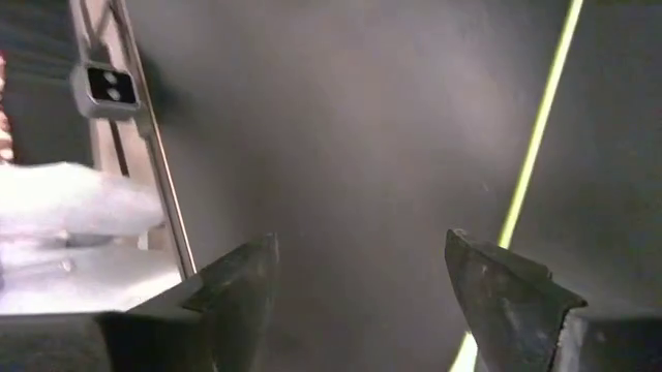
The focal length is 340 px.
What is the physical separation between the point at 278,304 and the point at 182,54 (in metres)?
0.240

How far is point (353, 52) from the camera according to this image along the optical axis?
22.3 centimetres

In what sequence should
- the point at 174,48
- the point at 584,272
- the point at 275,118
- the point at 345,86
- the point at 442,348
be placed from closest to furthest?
the point at 584,272 < the point at 442,348 < the point at 345,86 < the point at 275,118 < the point at 174,48

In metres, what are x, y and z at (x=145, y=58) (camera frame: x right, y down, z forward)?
(-0.195, -0.130, 0.338)

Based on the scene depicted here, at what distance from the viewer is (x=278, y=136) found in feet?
0.839

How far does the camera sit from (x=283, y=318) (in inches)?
10.17

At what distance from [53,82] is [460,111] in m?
2.452

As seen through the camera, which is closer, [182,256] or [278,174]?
[278,174]

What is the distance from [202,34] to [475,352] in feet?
1.049

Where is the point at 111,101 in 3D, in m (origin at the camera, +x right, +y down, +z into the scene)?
(-0.216, -0.081, 0.318)

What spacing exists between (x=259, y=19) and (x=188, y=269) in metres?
0.227

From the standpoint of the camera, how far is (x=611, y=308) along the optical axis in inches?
2.36

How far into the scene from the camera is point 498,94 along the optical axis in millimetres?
181

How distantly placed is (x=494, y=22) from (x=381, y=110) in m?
0.078

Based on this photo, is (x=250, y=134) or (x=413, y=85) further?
(x=250, y=134)

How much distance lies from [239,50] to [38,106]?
2.198m

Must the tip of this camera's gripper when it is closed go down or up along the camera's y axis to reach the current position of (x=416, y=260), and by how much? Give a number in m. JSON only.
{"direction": "down", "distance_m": 0.027}

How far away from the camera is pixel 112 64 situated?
336 mm

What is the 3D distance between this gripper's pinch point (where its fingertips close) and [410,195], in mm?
104

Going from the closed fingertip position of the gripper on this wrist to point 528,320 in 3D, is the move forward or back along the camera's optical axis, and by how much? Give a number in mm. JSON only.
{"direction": "back", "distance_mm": 41}

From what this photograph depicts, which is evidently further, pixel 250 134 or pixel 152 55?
pixel 152 55

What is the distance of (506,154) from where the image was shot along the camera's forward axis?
0.180m

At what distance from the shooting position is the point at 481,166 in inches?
7.34

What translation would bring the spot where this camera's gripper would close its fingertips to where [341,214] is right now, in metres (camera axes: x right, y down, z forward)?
(-0.008, 0.001, 0.122)

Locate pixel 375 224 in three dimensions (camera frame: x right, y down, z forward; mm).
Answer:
(25, 25, 219)

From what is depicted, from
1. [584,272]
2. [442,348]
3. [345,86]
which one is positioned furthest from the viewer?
[345,86]

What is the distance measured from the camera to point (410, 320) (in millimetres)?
210
